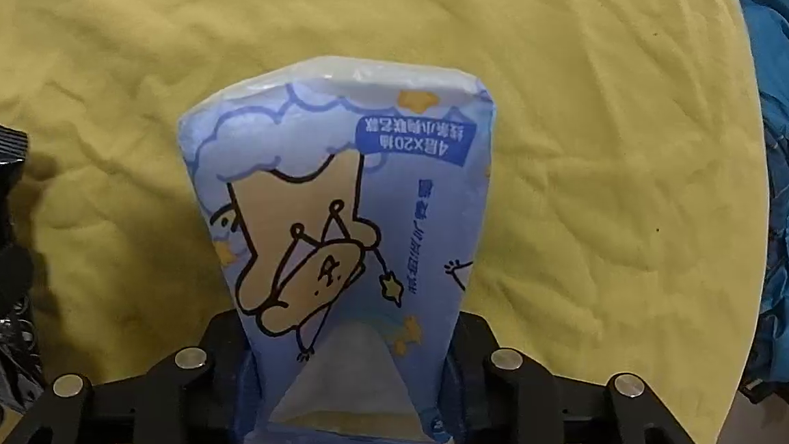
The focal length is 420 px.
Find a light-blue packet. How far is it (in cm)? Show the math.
Position in the image: (340, 179)
Edges: (215, 247), (467, 278)
Size in the image = sqrt((467 - 215)**2 + (278 - 247)**2) = 254 px
Physical size ~ 4.9 cm
Depth = focal length * physical size / size in the image = 420 * 4.9 / 254 = 8.1 cm
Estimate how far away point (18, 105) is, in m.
0.12
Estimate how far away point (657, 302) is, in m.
0.12
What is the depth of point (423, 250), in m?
0.08
